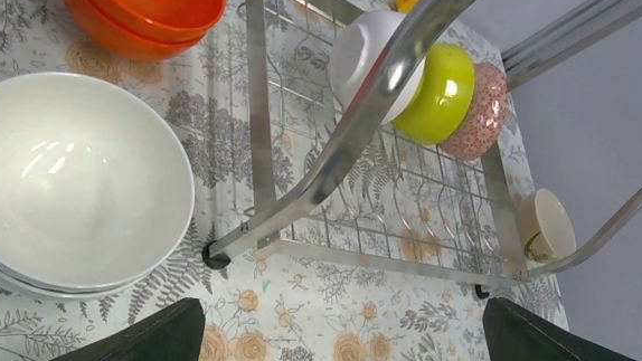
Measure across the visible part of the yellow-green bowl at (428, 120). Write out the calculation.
Actual size ≈ 10.3 cm
Edges: (416, 142), (463, 51)
Size in pixels = √((463 − 416)² + (142 − 51)²) = 102 px
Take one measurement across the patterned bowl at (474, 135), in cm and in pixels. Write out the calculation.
Actual size ≈ 10.4 cm
Edges: (460, 158), (500, 70)
Size in pixels = √((500 − 460)² + (158 − 70)²) = 97 px
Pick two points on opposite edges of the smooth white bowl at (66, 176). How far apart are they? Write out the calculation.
Actual size ≈ 11.4 cm
Edges: (52, 287), (82, 77)
Size in pixels = √((82 − 52)² + (287 − 77)²) = 212 px
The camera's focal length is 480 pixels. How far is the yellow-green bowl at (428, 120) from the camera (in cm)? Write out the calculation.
Depth = focal length × actual size ÷ size in pixels = 480 × 10.3 ÷ 102 = 48.5 cm
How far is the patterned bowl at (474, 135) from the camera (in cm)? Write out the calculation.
Depth = focal length × actual size ÷ size in pixels = 480 × 10.4 ÷ 97 = 51.5 cm
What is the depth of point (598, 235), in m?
0.529
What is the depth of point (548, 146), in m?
0.920
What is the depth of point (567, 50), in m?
0.906
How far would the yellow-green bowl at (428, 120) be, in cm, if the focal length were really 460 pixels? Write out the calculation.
Depth = focal length × actual size ÷ size in pixels = 460 × 10.3 ÷ 102 = 46.5 cm
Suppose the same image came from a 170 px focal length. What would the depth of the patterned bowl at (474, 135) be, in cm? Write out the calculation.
Depth = focal length × actual size ÷ size in pixels = 170 × 10.4 ÷ 97 = 18.2 cm
